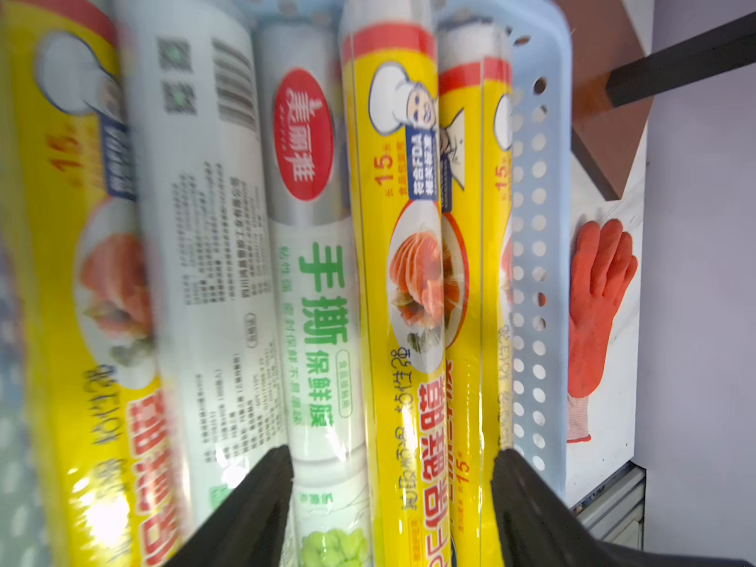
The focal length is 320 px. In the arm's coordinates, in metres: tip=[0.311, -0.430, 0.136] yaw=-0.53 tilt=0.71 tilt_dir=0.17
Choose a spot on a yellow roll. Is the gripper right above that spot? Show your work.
Yellow roll: pixel (407, 299)
Going straight down, the gripper lands at: (317, 393)
Offset right in the picture ≈ 0.027 m
Offset up in the picture ≈ 0.043 m
Picture right, in the arm's axes = (cos(yaw), sin(yaw)) = (cos(-0.53), sin(-0.53)) = (0.863, -0.506)
Picture up, in the arm's axes = (-sin(yaw), cos(yaw)) = (0.506, 0.863)
Move = offset right × picture right + offset up × picture up = 0.027 × (0.863, -0.506) + 0.043 × (0.506, 0.863) = (0.045, 0.023) m
Goal = tip + move = (0.311, -0.430) + (0.045, 0.023) = (0.356, -0.407) m
Length of the move = √(0.045² + 0.023²) = 0.051 m
Lined up (within 0.02 m)? 0.051 ≥ 0.02, so no
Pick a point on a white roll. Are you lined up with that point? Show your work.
White roll: pixel (313, 299)
Going straight down, the gripper lands at: (317, 393)
Offset right in the picture ≈ -0.002 m
Offset up in the picture ≈ 0.042 m
Picture right, in the arm's axes = (cos(yaw), sin(yaw)) = (cos(-0.53), sin(-0.53)) = (0.863, -0.506)
Picture up, in the arm's axes = (-sin(yaw), cos(yaw)) = (0.506, 0.863)
Move = offset right × picture right + offset up × picture up = -0.002 × (0.863, -0.506) + 0.042 × (0.506, 0.863) = (0.020, 0.037) m
Goal = tip + move = (0.311, -0.430) + (0.020, 0.037) = (0.331, -0.393) m
Length of the move = √(0.020² + 0.037²) = 0.042 m
Lined up (within 0.02 m)? 0.042 ≥ 0.02, so no
